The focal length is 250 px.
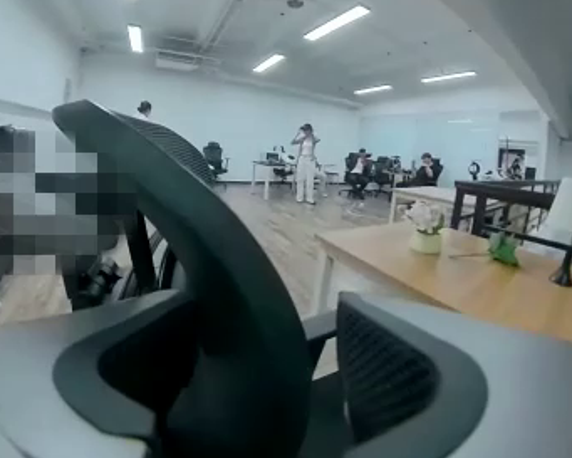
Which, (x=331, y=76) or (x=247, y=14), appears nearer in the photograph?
(x=247, y=14)

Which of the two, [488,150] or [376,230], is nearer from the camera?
[376,230]

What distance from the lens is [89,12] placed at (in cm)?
247.0

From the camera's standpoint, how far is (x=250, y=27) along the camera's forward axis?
12.248 feet

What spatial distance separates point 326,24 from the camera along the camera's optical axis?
8.144ft

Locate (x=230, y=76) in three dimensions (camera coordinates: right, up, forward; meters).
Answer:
(-1.260, 3.411, 4.912)

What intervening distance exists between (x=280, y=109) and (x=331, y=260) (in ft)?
18.28

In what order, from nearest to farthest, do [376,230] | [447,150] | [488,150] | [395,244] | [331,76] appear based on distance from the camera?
[395,244], [376,230], [488,150], [447,150], [331,76]

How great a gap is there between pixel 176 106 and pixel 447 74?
584.4 cm

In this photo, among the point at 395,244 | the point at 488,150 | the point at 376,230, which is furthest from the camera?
the point at 488,150

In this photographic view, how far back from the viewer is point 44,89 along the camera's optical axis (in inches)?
106.85

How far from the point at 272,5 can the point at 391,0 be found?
190.1cm

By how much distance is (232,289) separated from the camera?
88 mm

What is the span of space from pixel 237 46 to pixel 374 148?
417.1cm

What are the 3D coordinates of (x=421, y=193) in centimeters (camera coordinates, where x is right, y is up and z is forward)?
(141.2, 31.5, 245.4)

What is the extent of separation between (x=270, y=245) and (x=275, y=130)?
3986mm

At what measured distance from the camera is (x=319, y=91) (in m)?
5.87

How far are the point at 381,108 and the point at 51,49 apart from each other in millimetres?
7148

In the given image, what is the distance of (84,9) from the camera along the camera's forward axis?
7.729 ft

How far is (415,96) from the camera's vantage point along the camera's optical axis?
506.5 cm

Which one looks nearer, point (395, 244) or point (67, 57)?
point (395, 244)

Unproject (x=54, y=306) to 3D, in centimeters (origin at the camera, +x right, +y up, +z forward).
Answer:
(-148.7, -60.0, 132.8)

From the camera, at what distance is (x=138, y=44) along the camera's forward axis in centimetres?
311.8
